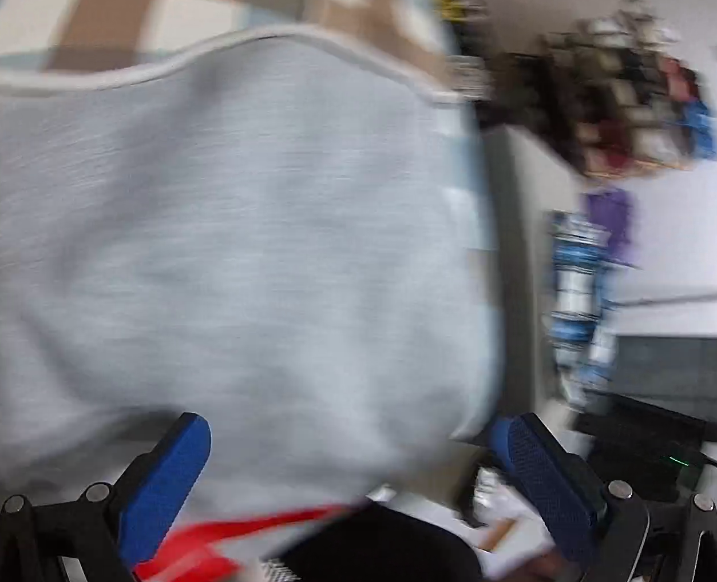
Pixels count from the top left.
pixel x=598, y=136 camera distance - 37 in
pixel x=430, y=176 camera distance - 11 in
pixel x=656, y=330 camera distance - 38 in
pixel x=320, y=435 camera distance - 8 in
pixel x=556, y=399 camera distance - 16 in
pixel x=649, y=317 camera distance - 39 in
distance from pixel x=649, y=317 to pixel x=598, y=136 - 27 in
